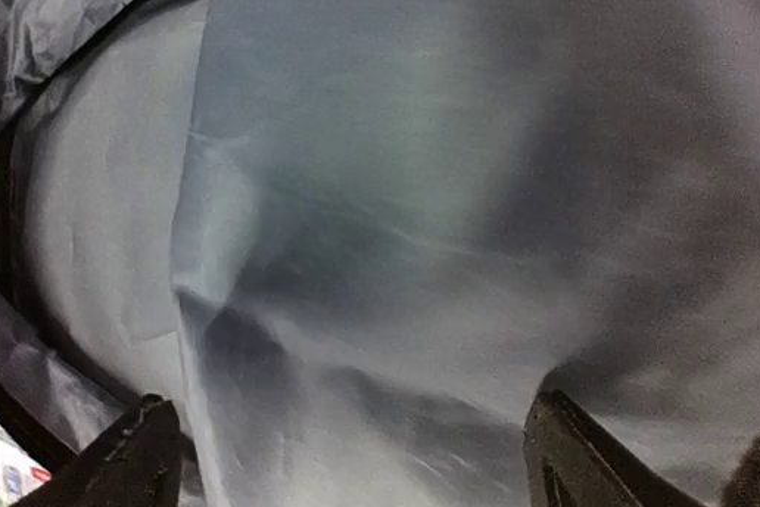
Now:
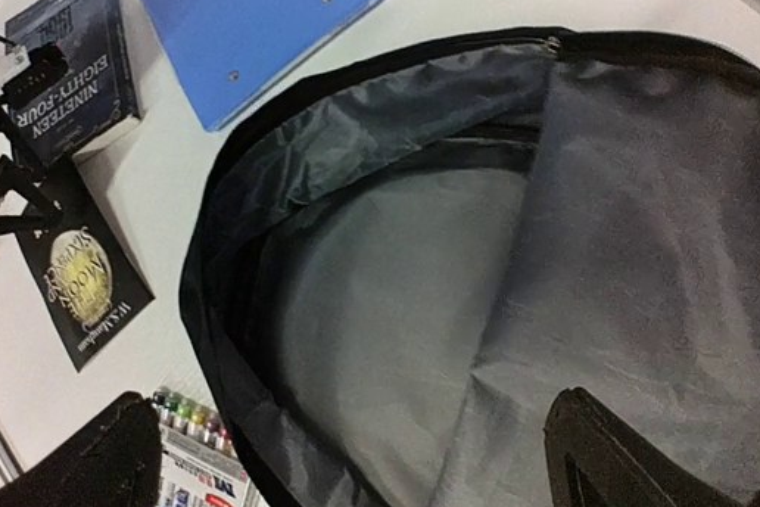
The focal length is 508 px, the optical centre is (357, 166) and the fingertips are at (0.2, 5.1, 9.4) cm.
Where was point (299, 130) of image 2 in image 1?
out of view
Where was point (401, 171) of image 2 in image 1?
[148, 13]
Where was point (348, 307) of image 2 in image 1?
[105, 206]
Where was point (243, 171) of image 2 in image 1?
out of view
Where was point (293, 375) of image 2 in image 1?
[62, 304]
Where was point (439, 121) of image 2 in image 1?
out of view
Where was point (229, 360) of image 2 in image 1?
out of view
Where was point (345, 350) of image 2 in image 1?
[111, 262]
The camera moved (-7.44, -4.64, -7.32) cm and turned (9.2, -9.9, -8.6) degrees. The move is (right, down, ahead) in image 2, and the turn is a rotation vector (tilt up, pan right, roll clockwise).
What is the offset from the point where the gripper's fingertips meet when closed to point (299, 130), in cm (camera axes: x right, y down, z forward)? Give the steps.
Same point in image 1: out of view, so can't triangulate
Depth ≈ 28.4 cm
Right of the camera = (x − centre x) × depth / focal length = (299 − 357) × 28.4 / 508 = -3.2 cm
Down from the camera = (y − centre y) × depth / focal length = (130 − 166) × 28.4 / 508 = -2.0 cm
Offset = (right, down, depth) − fingertips = (-3.2, -2.0, 28.4) − (0.2, 5.1, 9.4) = (-3.4, -7.1, 19.0) cm
Would the fingertips close on that exact spot? no
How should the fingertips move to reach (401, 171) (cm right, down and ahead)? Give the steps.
Same point in image 1: (148, 13)
Lens distortion: too large to triangulate
Depth ≈ 30.2 cm
Right of the camera = (x − centre x) × depth / focal length = (401 − 357) × 30.2 / 508 = 2.6 cm
Down from the camera = (y − centre y) × depth / focal length = (171 − 166) × 30.2 / 508 = 0.3 cm
Offset = (right, down, depth) − fingertips = (2.6, 0.3, 30.2) − (0.2, 5.1, 9.4) = (2.4, -4.8, 20.8) cm
Would the fingertips close on that exact spot? no
